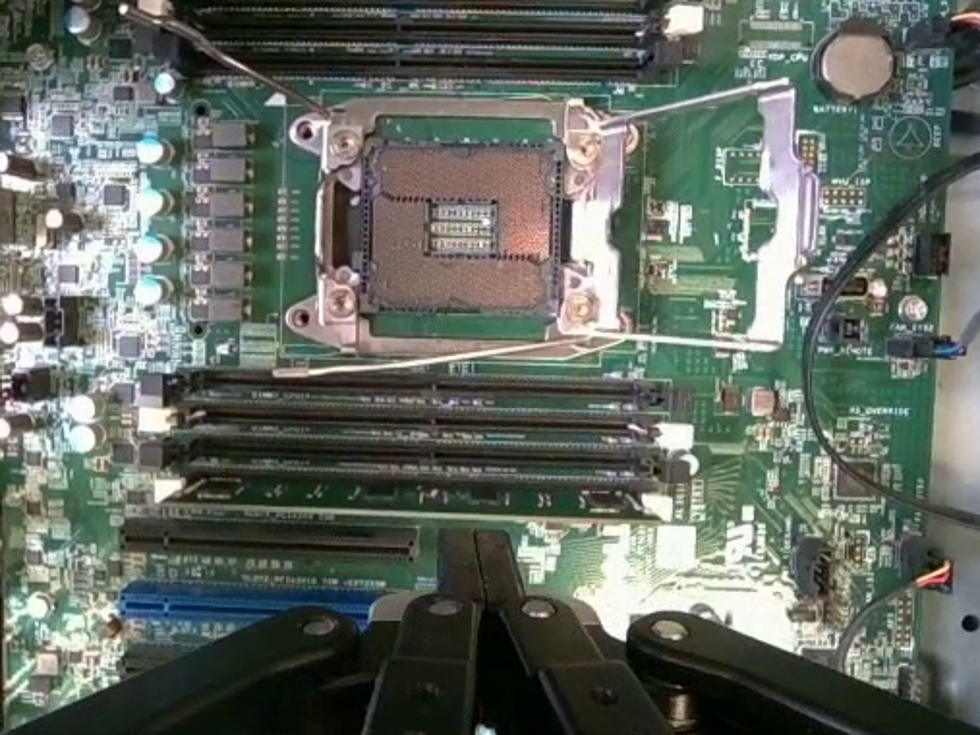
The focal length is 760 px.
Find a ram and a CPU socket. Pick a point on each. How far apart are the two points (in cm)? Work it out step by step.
Ram: at (418, 486), depth ≈ 22.8 cm
CPU socket: at (457, 233), depth ≈ 22.5 cm
Difference across the image ≈ 7.6 cm
Depth difference = 22.8 - 22.5 = 0.3 cm
Total distance = sqrt(difference across the image^2 + depth difference^2) = sqrt(7.6^2 + 0.3^2) = 7.6 cm
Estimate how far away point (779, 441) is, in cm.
22.5
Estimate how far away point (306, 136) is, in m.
0.23
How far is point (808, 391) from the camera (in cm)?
21.3
